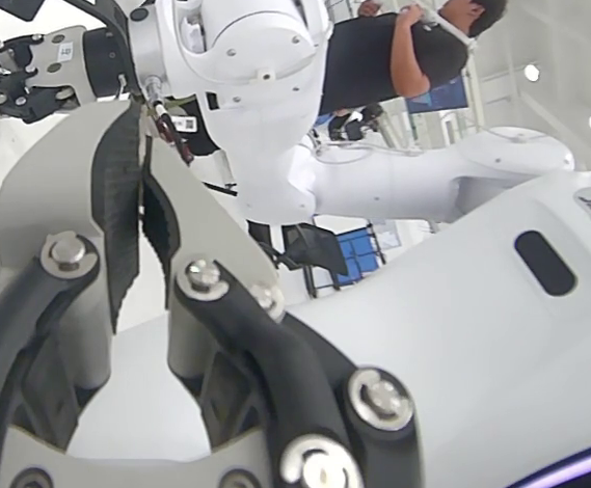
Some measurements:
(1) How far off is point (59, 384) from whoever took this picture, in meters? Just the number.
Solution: 0.086
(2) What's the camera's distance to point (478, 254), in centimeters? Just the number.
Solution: 49.0
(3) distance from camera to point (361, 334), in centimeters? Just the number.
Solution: 48.3
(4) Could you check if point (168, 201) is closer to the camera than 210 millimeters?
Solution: Yes
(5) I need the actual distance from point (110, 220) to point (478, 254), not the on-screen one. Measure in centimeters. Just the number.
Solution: 43.6
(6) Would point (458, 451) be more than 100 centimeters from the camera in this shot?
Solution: No
